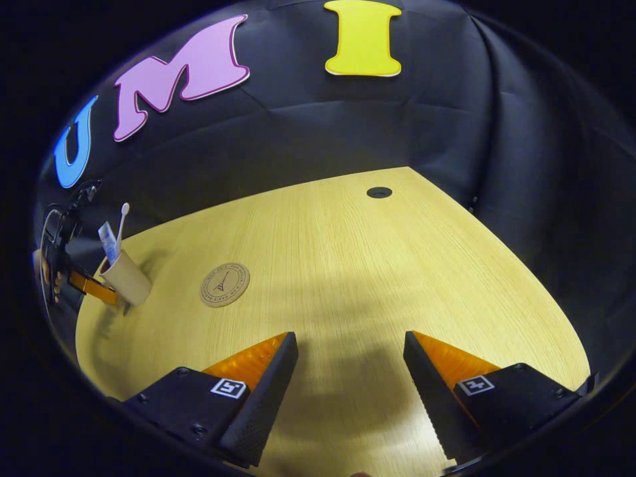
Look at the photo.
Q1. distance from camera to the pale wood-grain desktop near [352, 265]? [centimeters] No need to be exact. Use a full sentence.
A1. The camera sees the pale wood-grain desktop near [352, 265] at a depth of 28 centimetres.

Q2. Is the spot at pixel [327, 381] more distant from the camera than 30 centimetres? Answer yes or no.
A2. No

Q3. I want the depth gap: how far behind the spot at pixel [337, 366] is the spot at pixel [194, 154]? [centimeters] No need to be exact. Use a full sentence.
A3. Along the depth axis, the spot at pixel [194, 154] lies beyond the spot at pixel [337, 366] by 23 centimetres.

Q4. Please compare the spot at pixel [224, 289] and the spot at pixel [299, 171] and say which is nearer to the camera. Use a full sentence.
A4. Of the spot at pixel [224, 289] and the spot at pixel [299, 171], nearest the camera position is the spot at pixel [224, 289].

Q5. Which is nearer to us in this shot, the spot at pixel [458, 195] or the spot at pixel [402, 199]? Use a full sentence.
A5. Of the spot at pixel [458, 195] and the spot at pixel [402, 199], nearest the camera position is the spot at pixel [402, 199].

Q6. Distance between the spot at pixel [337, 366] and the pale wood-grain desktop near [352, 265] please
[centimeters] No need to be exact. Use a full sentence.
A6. Measured in 3D, the distance from the spot at pixel [337, 366] to the pale wood-grain desktop near [352, 265] is 15 centimetres.

